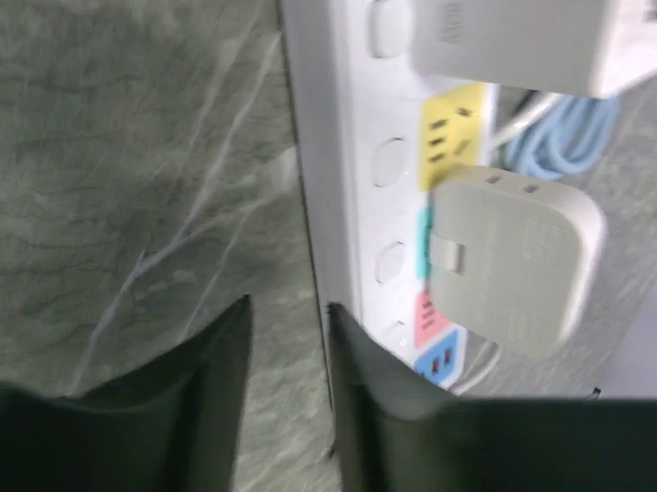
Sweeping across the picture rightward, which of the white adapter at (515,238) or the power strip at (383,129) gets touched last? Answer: the white adapter
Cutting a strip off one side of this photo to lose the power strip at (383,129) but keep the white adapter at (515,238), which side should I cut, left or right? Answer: left
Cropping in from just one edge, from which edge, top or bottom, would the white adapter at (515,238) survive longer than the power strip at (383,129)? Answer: top
